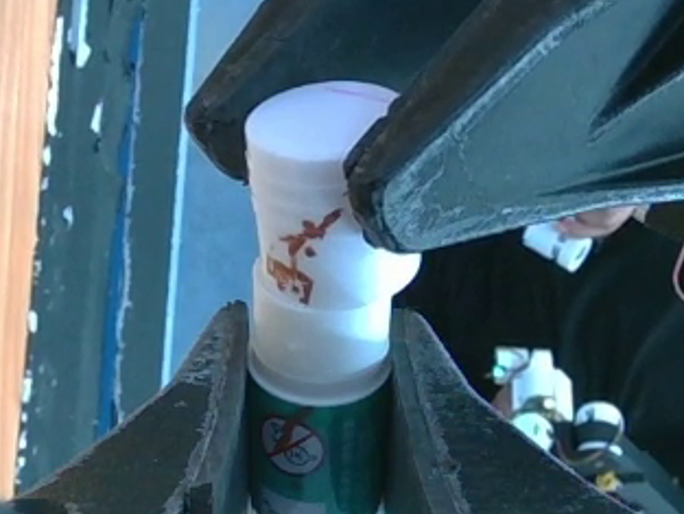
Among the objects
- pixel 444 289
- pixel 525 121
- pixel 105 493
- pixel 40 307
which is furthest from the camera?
pixel 444 289

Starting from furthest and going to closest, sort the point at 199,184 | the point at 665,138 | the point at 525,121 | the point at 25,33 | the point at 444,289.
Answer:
the point at 444,289, the point at 199,184, the point at 25,33, the point at 665,138, the point at 525,121

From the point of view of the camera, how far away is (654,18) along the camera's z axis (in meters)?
0.12

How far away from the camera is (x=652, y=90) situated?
0.12m

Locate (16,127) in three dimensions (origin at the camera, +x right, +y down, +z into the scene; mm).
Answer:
(-109, -43, 313)

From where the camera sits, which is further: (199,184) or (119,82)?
(199,184)

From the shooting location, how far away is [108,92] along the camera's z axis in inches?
14.87

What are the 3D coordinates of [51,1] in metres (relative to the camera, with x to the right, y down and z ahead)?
(-0.103, -0.090, 0.329)

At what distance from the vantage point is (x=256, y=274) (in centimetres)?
11.3

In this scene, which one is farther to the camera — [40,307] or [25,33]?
[40,307]

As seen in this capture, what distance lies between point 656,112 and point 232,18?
0.41 meters

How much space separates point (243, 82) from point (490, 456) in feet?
0.17

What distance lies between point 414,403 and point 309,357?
0.048 feet

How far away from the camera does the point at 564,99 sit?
110mm

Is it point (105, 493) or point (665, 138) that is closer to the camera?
point (105, 493)

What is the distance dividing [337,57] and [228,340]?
4.0 centimetres

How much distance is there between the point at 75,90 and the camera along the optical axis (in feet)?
1.15

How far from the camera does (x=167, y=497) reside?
79 millimetres

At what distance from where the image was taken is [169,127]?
434mm

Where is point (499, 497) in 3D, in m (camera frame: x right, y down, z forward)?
(0.013, 0.020, 0.081)

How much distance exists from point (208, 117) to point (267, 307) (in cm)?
2.4

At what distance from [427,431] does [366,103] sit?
1.46 inches

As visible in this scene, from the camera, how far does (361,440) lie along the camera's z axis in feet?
0.40
